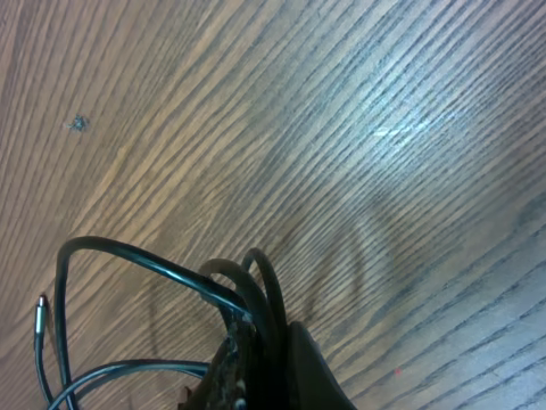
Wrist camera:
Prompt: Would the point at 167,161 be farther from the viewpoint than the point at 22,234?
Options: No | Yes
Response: No

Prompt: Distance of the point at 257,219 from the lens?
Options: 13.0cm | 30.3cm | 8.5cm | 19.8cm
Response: 19.8cm

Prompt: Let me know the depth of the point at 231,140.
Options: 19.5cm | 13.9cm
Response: 19.5cm

